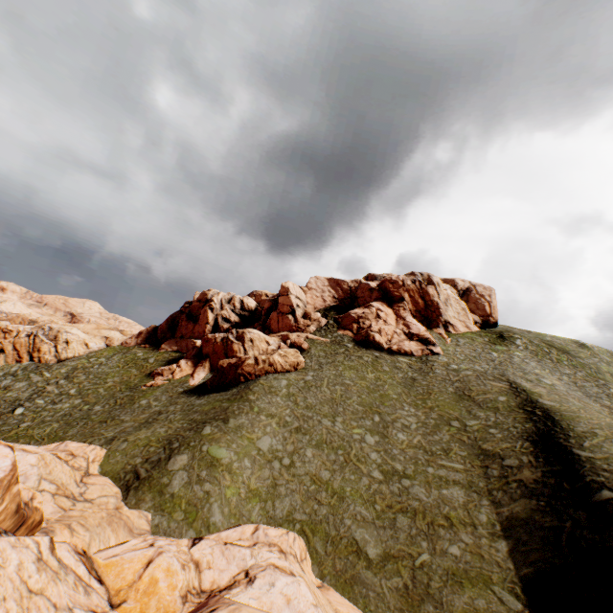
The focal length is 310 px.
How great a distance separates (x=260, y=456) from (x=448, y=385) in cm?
2370

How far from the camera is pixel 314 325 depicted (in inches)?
1953

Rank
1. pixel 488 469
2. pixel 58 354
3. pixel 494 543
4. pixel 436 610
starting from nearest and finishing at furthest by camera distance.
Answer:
pixel 436 610 → pixel 494 543 → pixel 488 469 → pixel 58 354

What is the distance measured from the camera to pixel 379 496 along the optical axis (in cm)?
2058

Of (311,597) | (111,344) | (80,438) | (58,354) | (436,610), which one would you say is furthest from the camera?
(111,344)

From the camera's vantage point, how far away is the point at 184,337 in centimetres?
5322

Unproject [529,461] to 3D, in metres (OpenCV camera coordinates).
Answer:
(15.43, 10.72, 21.23)

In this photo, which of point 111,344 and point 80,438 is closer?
point 80,438

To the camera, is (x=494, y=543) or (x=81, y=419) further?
(x=81, y=419)

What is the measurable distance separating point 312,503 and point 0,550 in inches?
666

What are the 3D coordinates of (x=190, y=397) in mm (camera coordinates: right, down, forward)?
(-12411, 9755, 32688)

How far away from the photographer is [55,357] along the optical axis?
46.8 m

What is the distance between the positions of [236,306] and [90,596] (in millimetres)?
50306

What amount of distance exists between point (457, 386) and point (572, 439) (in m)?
13.3

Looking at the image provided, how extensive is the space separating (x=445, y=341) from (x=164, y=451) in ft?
138

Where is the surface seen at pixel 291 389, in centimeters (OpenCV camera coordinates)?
(-154, 858, 3173)

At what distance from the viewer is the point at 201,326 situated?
52.5m

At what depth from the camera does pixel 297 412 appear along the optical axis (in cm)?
2842

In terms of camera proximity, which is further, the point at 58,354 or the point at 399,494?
the point at 58,354

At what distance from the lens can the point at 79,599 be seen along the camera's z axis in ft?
24.2

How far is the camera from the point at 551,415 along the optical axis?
26.1m

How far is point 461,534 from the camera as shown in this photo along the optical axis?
17.4m

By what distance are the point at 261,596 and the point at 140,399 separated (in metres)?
29.3
